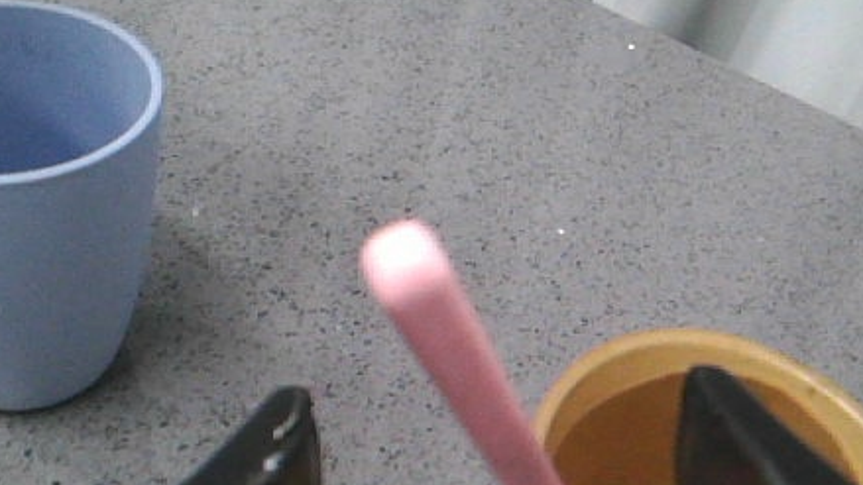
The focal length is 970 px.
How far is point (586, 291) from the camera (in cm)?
38.9
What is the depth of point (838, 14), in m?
0.519
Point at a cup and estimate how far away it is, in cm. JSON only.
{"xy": [14, 110], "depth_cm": 28.9}
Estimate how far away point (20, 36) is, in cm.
27.6
